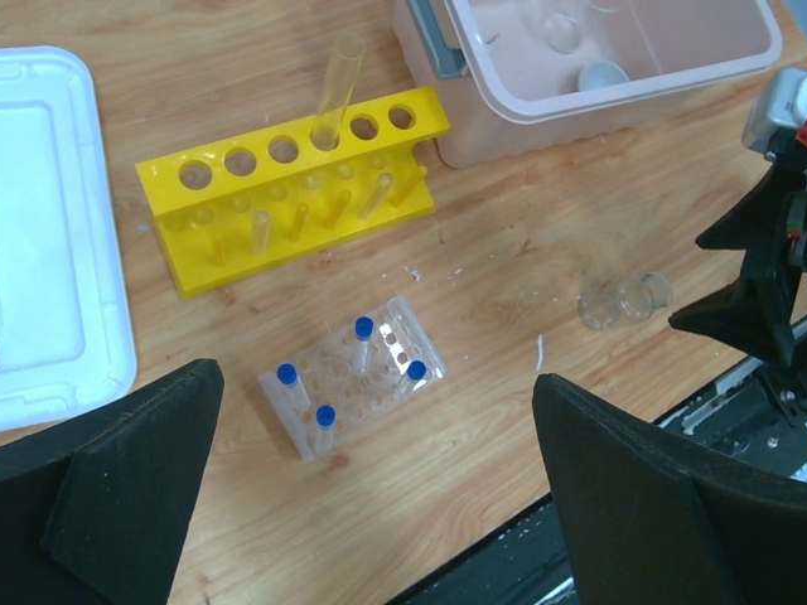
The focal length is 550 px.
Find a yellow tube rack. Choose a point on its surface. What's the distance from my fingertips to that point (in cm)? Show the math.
Where the fingertips would meet: at (373, 376), depth ~ 14.9 cm
Yellow tube rack: at (220, 185), depth ~ 36.8 cm
Ahead = object depth - fingertip depth = 36.8 - 14.9 = 21.9 cm
Right of the fingertips ~ -10.5 cm
Down from the fingertips ~ -10.1 cm
Distance = sqrt(ahead**2 + right**2 + down**2) = sqrt(21.9**2 + (-10.5)**2 + (-10.1)**2) = 26.3 cm
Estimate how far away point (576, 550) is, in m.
0.12
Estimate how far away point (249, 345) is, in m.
0.44
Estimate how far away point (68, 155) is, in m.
0.43
